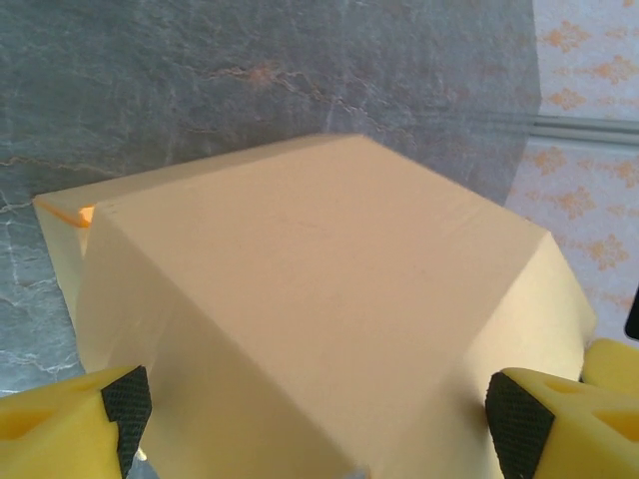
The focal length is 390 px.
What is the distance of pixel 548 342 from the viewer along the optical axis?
13.7 centimetres

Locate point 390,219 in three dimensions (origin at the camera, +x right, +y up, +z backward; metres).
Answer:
(0.028, 0.008, -0.143)

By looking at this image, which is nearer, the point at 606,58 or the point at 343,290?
the point at 343,290

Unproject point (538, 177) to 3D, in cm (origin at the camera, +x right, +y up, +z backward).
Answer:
(40.5, 11.5, -70.5)

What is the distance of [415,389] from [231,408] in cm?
4.1

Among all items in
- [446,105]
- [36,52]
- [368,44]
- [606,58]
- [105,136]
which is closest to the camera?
[36,52]

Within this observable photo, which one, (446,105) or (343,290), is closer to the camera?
(343,290)

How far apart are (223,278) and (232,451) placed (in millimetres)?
40

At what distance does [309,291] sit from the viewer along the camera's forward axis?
4.06 inches

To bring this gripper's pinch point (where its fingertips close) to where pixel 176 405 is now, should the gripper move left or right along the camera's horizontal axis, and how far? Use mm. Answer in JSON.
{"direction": "left", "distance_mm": 37}

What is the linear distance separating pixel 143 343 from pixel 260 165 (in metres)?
0.079

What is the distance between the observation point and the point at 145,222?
0.364 ft

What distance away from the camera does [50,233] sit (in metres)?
0.135

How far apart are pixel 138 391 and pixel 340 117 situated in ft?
0.694

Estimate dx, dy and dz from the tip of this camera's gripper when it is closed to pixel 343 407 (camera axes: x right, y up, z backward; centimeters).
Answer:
(0.5, 0.1, 1.6)

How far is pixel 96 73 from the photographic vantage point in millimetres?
141

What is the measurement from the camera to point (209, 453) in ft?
0.308

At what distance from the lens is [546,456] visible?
7.2 cm

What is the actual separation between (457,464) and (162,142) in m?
0.156

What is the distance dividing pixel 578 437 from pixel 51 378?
0.178 m

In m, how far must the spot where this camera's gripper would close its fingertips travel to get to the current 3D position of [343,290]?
0.025

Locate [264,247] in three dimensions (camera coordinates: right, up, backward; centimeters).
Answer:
(-1.5, -0.2, -11.4)

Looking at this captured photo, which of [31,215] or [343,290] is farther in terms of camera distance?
[31,215]

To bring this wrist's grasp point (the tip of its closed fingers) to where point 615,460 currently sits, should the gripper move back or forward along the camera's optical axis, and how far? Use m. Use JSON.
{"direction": "back", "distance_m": 0.037}

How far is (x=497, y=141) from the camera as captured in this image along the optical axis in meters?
0.535

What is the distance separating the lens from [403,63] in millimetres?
298

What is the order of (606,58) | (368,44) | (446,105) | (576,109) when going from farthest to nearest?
(576,109) > (606,58) > (446,105) > (368,44)
